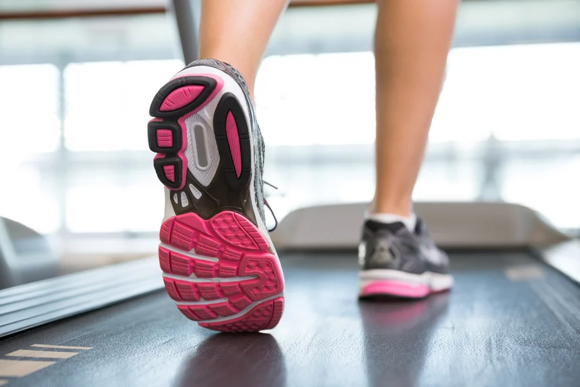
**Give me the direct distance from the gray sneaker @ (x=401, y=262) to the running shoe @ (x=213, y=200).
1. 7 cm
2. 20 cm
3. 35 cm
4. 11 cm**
3

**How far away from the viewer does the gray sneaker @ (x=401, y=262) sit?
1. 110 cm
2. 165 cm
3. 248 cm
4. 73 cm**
1

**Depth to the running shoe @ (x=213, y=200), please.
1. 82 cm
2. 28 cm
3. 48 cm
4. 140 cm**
1

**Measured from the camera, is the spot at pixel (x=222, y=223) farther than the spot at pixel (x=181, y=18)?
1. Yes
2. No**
2

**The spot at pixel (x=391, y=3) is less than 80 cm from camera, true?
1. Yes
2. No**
2

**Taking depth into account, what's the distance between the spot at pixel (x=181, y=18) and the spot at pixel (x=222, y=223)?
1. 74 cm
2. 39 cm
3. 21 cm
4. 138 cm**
1

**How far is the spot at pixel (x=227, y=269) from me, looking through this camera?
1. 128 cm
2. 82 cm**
2

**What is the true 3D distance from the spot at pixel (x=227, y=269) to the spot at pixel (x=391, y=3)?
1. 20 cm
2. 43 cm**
2

